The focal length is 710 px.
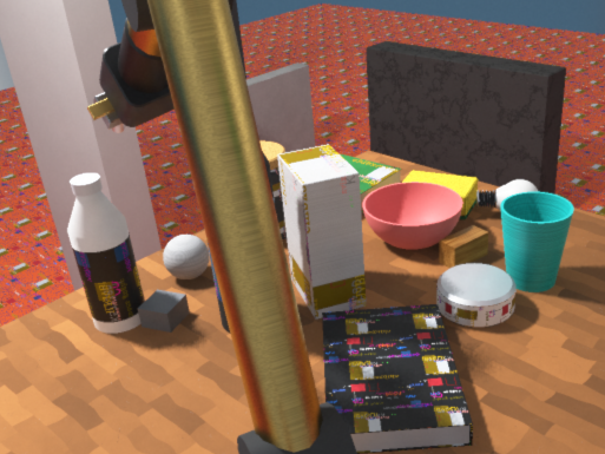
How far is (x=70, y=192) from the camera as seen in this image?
6.984ft

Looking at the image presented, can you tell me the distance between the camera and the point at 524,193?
31.95 inches

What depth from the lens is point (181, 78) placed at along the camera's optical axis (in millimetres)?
363

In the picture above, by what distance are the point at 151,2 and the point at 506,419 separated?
0.471m

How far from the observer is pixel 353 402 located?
0.631 metres

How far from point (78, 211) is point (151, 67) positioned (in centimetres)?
29.2

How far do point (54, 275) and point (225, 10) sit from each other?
96.88 inches

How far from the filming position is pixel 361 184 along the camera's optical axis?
1032mm

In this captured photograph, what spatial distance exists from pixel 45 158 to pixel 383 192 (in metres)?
1.505

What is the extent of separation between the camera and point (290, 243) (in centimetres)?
82.9

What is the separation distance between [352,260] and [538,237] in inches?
8.01

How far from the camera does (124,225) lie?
772 mm

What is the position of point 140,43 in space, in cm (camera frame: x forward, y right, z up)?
(48.0, -10.8, 12.3)

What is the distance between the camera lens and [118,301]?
2.586ft

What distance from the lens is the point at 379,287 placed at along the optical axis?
84.0cm

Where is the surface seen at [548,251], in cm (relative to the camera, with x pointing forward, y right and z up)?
(76.7, 27.1, -2.7)

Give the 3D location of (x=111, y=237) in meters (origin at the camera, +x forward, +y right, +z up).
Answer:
(0.757, -0.203, -0.011)
